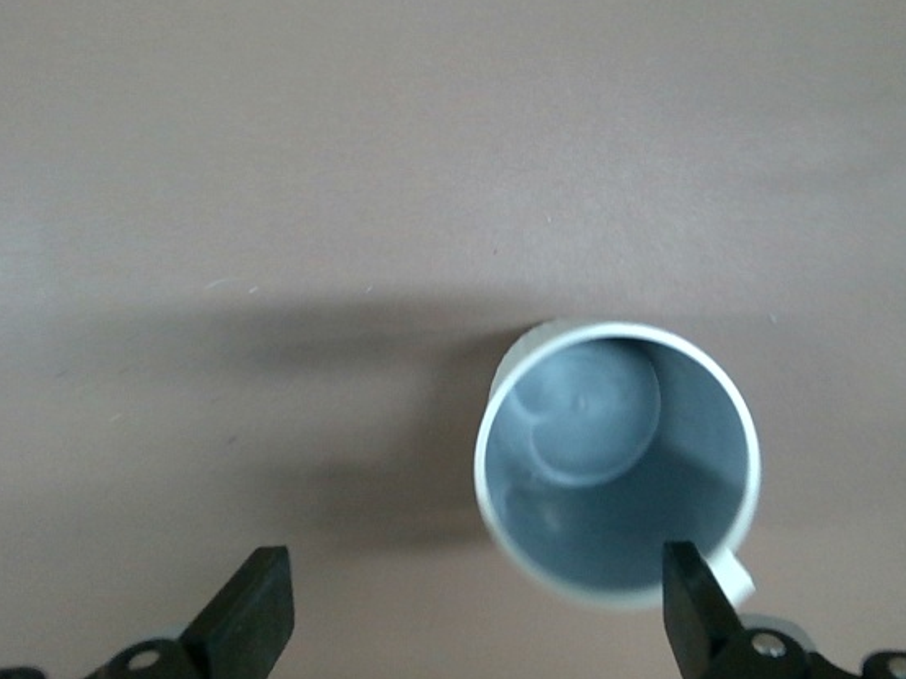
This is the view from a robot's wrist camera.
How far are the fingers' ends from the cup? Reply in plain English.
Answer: 12.5cm.
